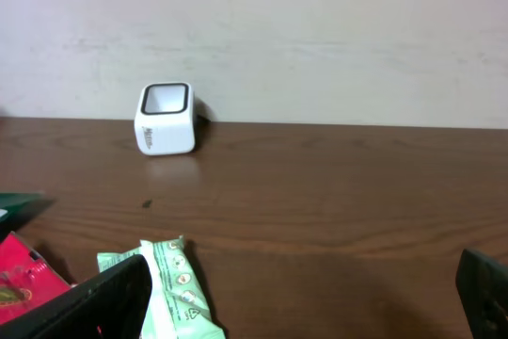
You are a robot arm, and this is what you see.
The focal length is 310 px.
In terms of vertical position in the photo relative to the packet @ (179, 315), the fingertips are further up.
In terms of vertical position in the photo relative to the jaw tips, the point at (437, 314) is further down.
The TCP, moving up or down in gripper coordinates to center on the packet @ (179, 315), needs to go 5.1 in down.
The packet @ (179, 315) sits 7.2 in from the gripper's fingertips.
